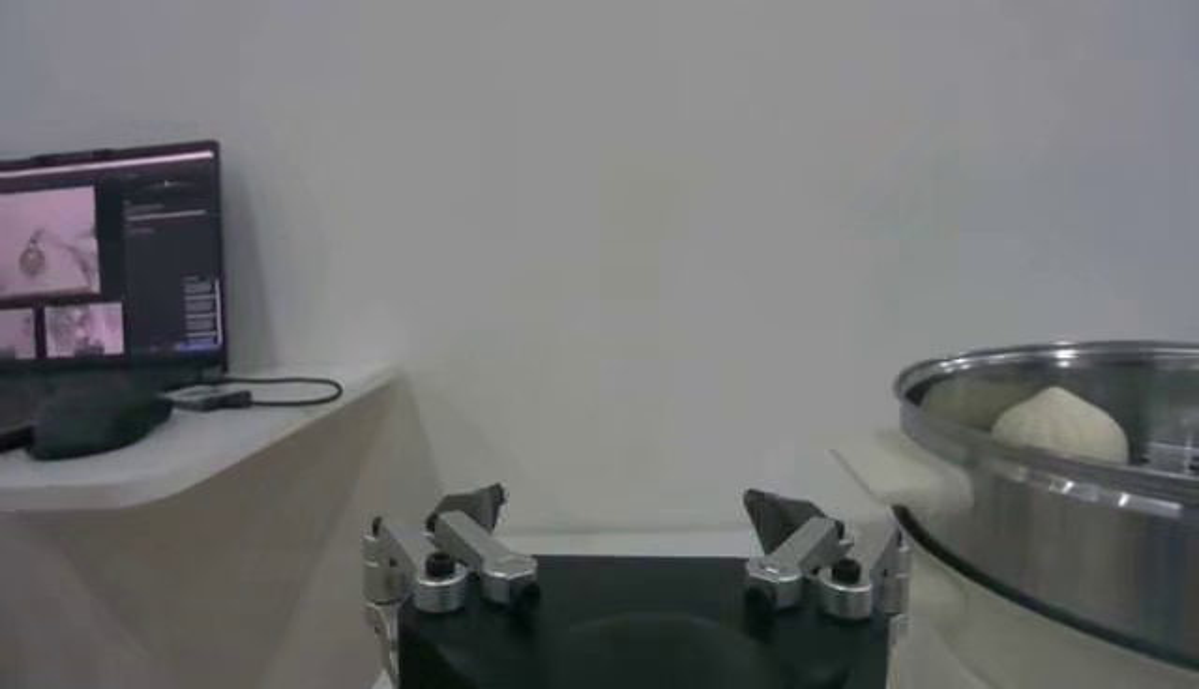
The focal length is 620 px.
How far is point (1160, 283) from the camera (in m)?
0.578
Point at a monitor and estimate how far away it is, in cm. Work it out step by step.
Pixel: (109, 214)
Edges: (109, 150), (113, 365)
Span in the image = sqrt((113 - 109)^2 + (365 - 150)^2) = 215 px
True span ≈ 24.5 cm
Depth = focal length * true span / span in the image = 620 * 24.5 / 215 = 70.7 cm
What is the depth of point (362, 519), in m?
0.743
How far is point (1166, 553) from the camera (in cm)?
23.1
